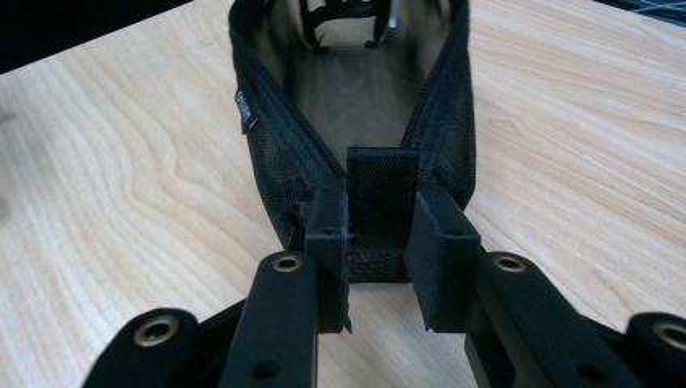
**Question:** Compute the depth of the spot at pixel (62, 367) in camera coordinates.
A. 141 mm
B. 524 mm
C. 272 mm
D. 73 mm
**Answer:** A

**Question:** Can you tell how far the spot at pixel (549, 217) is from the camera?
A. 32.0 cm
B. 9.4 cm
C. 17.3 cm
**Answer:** C

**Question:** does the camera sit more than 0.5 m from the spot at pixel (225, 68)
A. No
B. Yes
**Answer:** A

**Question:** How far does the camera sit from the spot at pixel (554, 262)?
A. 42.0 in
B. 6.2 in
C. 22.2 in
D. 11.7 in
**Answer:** B

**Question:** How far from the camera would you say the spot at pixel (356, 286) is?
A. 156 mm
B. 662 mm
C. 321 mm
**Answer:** A

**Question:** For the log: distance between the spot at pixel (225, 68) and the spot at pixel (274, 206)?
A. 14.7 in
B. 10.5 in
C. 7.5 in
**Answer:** C

